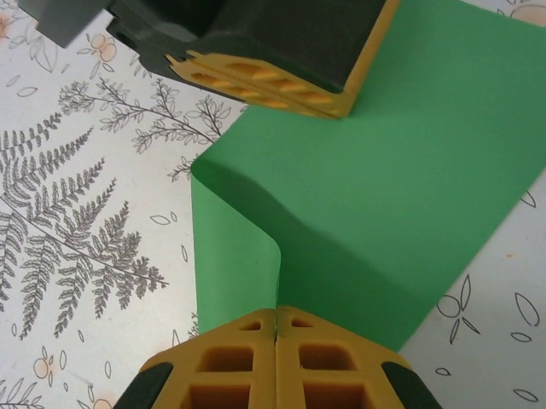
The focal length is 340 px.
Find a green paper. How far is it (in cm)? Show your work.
Location: (378, 202)
Edges: (291, 113), (472, 257)
Span in pixels = sqrt((472 - 291)^2 + (257 - 113)^2) = 231 px
Real span ≈ 8.0 cm
Distance = focal length * real span / span in pixels = 340 * 8.0 / 231 = 11.8 cm
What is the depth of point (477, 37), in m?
0.12
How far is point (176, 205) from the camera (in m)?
0.14
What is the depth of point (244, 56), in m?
0.07
